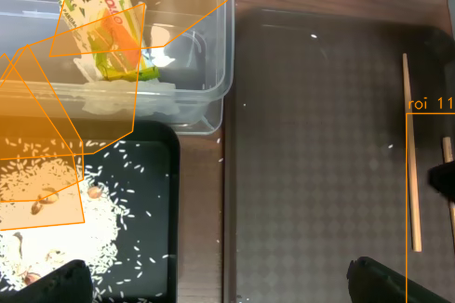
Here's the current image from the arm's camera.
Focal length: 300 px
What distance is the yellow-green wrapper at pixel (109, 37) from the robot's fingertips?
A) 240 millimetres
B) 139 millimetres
A)
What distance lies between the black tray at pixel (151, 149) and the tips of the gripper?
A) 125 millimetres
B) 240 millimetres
B)
